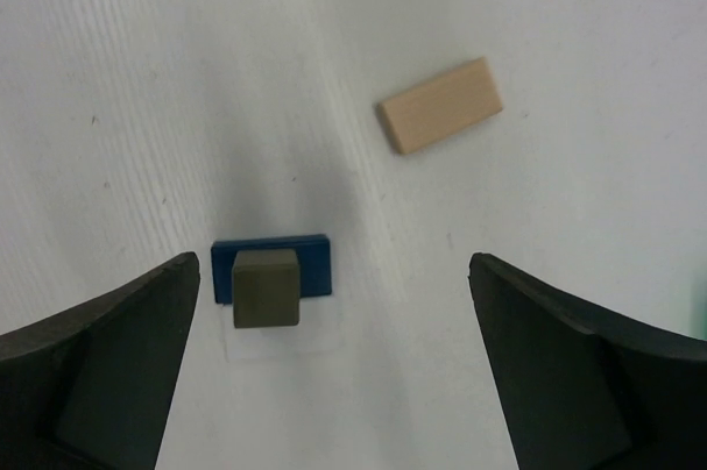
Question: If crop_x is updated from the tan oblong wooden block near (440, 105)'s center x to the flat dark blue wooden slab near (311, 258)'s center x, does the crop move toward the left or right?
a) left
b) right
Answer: a) left

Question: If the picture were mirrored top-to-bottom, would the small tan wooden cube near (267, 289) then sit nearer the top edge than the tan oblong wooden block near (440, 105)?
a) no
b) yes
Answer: b) yes

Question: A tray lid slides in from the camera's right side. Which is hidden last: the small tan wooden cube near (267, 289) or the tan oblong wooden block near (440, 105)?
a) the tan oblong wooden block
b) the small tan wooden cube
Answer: b) the small tan wooden cube

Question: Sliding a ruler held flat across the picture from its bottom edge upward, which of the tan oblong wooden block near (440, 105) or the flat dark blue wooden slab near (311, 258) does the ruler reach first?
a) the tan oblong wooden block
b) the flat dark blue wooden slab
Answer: b) the flat dark blue wooden slab

